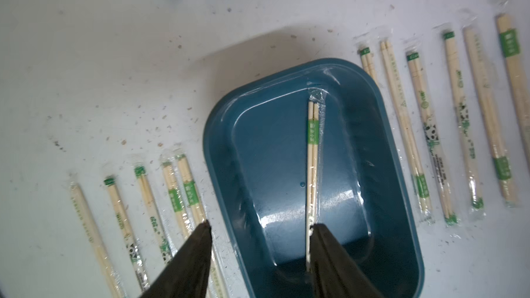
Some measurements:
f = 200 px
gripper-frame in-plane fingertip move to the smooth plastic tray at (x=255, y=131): Left: 0.3 inches, down: 1.0 inches.
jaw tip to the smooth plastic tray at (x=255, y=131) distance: 5.7 inches.
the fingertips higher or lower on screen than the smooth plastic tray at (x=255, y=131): Lower.
